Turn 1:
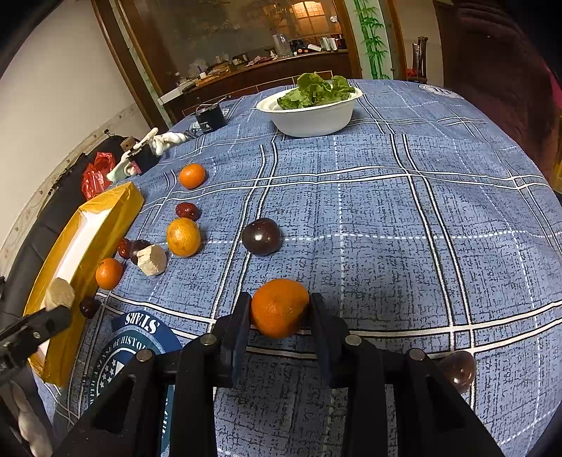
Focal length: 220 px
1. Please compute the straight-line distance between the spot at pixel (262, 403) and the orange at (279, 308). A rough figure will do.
6 centimeters.
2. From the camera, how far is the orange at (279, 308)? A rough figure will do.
10 centimeters.
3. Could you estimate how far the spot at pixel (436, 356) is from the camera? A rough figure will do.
8 centimeters.
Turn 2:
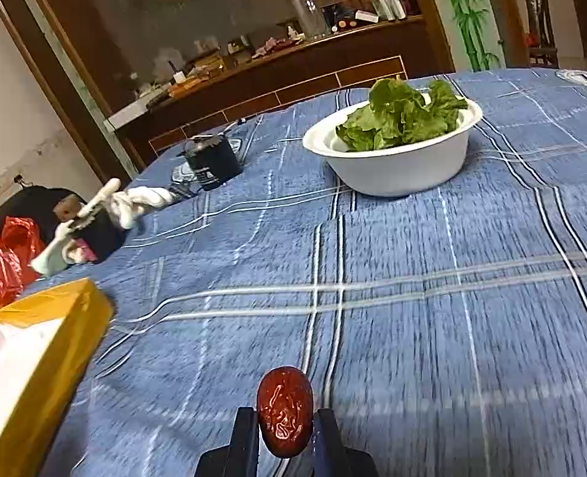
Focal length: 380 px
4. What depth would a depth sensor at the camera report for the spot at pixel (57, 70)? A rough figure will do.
137 centimeters.
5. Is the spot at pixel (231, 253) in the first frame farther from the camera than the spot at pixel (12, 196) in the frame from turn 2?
No.
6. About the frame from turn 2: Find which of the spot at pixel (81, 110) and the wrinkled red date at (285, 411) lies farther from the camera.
The spot at pixel (81, 110).
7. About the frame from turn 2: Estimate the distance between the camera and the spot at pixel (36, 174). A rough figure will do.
149 centimeters.
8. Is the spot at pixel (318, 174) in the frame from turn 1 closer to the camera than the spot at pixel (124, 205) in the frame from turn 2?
Yes.
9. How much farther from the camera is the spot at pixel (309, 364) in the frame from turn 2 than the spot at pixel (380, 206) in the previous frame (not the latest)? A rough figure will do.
3 centimeters.
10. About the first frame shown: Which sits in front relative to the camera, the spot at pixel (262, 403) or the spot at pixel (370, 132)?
The spot at pixel (262, 403).
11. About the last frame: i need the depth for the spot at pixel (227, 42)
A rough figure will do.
129 centimeters.
